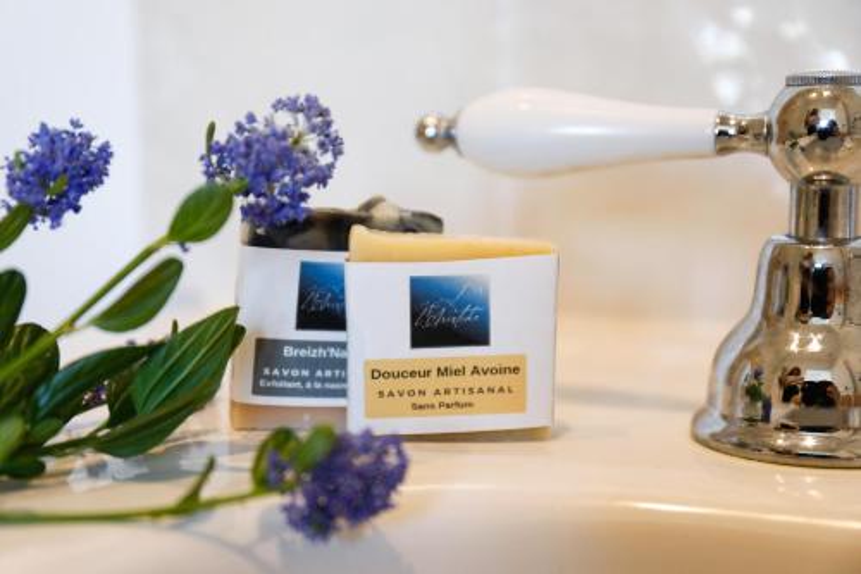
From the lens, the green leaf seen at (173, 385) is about 19.0 inches away.
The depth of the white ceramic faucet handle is 21.5 inches.
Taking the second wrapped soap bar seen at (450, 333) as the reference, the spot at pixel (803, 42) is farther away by 6.3 inches.
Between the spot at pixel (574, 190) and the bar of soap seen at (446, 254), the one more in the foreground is the bar of soap seen at (446, 254).
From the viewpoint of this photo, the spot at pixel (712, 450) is 21.1 inches away.
